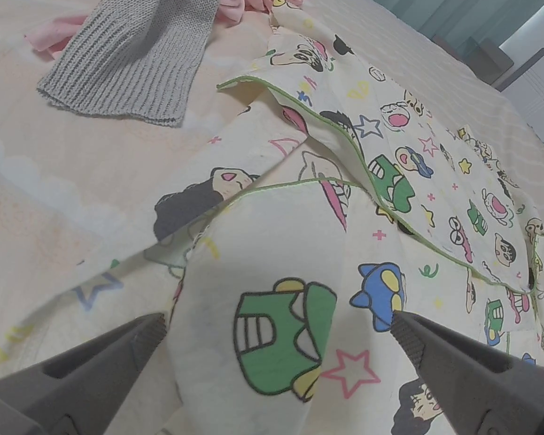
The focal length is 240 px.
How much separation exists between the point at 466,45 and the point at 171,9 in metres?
1.828

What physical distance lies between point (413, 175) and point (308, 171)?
0.126 meters

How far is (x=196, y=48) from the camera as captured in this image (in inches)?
6.32

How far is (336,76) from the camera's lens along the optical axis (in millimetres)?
199

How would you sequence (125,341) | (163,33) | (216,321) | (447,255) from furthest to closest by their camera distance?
(447,255)
(163,33)
(216,321)
(125,341)

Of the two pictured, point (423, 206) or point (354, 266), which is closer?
point (354, 266)

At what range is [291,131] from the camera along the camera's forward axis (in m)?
0.146

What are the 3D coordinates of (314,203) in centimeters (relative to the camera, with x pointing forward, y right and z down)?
(12.3, 2.2, -0.7)

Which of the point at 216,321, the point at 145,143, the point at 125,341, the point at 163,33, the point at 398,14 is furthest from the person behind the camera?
the point at 398,14

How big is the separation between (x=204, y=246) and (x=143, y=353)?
4.9 cm

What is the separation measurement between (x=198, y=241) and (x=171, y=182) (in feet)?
0.100

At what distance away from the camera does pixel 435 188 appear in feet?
0.701

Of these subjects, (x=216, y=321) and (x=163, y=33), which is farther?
(x=163, y=33)

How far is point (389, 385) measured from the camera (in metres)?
0.114

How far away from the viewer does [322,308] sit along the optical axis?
0.323 feet

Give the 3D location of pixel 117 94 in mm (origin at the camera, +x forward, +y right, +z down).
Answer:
(120, -94, -72)

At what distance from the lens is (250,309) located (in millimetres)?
91

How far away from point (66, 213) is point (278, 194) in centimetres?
10.1

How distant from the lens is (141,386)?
0.256 feet

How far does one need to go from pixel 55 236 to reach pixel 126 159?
0.052m

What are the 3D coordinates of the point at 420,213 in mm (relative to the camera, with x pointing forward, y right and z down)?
(182, 123, -1)

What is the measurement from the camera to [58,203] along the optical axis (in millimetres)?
91

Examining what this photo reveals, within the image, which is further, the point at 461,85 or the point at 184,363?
the point at 461,85
